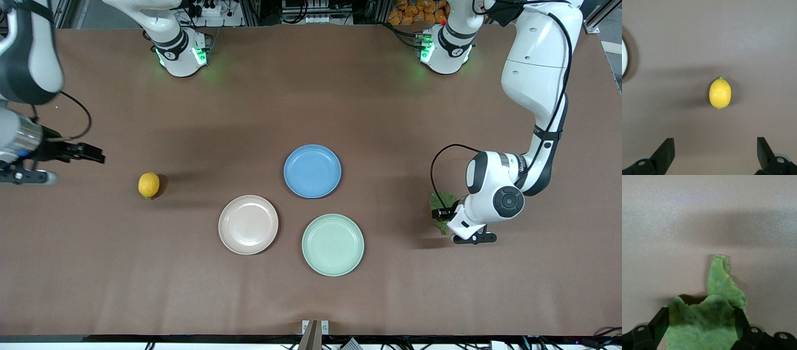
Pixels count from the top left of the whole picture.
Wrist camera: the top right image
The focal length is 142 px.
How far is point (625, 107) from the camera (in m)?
0.47
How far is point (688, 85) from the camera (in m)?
0.44
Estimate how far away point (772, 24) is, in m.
0.39
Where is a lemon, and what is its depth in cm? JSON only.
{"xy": [720, 93], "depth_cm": 37.5}
